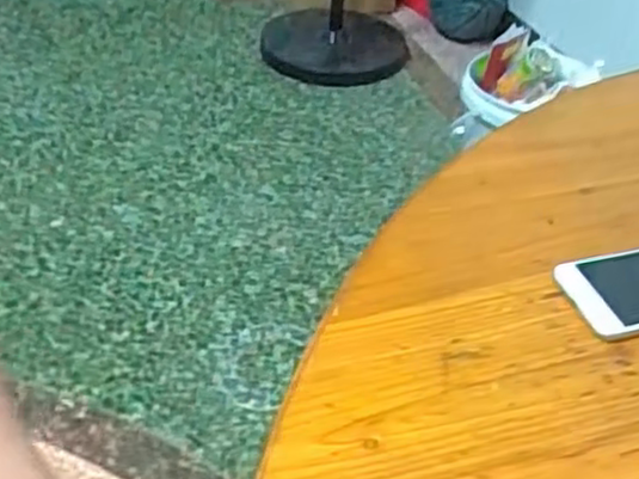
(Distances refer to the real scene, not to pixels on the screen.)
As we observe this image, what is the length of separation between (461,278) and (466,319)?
4.0 cm

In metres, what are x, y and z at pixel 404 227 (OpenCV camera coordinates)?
(0.058, -0.008, 0.574)

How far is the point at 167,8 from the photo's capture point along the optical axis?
278.6 cm

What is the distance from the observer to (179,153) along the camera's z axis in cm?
198.4

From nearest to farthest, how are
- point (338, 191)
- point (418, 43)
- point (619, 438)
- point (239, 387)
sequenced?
point (619, 438) < point (239, 387) < point (338, 191) < point (418, 43)

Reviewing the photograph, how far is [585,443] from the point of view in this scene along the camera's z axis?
0.44 metres

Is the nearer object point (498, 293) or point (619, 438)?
point (619, 438)

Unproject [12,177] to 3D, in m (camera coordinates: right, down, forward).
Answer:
(-0.655, -0.135, 1.862)

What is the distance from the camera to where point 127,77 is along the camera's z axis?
7.568ft

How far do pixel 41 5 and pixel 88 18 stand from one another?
0.14 meters

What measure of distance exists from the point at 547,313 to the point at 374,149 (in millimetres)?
1503

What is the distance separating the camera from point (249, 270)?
165.9cm

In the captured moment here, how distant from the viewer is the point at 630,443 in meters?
0.44

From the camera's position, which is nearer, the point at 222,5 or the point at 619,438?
the point at 619,438

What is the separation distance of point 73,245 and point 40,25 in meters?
1.04

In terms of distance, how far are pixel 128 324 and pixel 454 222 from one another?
1.09 meters

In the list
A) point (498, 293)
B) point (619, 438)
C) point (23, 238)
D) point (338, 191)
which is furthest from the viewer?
point (338, 191)

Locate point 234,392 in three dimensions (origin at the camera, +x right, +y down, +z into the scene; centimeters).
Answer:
(-13.9, 25.2, 143.9)

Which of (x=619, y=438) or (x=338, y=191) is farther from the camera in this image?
(x=338, y=191)

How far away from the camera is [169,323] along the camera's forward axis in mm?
1565

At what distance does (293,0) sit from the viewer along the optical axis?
2.69 metres

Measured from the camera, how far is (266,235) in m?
1.76

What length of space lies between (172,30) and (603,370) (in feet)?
7.70
